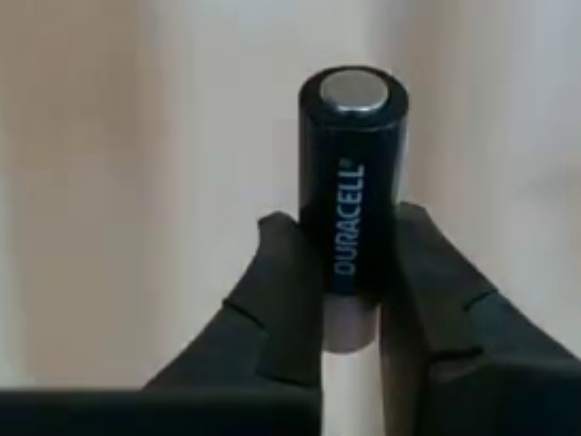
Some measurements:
Prompt: Jaw opening for the black Duracell battery at (354, 98)? (Unit: cm) Just the number.
Response: 1.2

Prompt: how long the black Duracell battery at (354, 98) in real life
(Unit: cm) Just the number.
Response: 2.9

